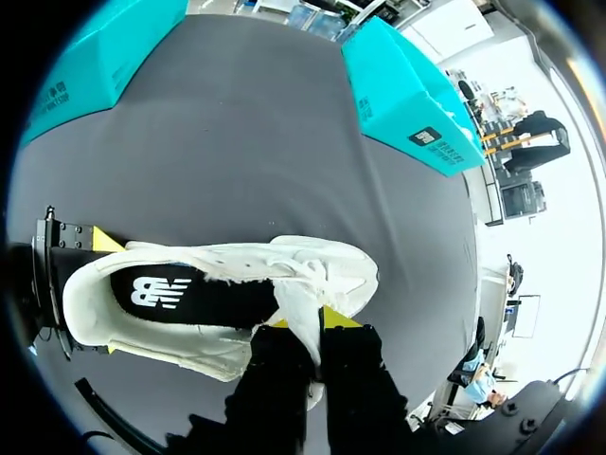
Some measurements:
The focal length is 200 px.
(1) Measured from the camera, is the spot at (341, 78) farther than the dark insole at (208, 297)?
Solution: Yep
(2) Measured from the camera, is the spot at (401, 318) farther than the spot at (228, 288)?
Solution: Yep
(3) Measured from the camera, is the spot at (470, 290) farther than the spot at (277, 130)?
Solution: Yep
(4) Measured from the camera, is the spot at (191, 315) farther than the spot at (264, 219)?
Solution: Nope
(5) Please compute the straight-line distance between the spot at (341, 78) and the dark insole at (208, 297). Give it in cm.
Solution: 42.3 centimeters
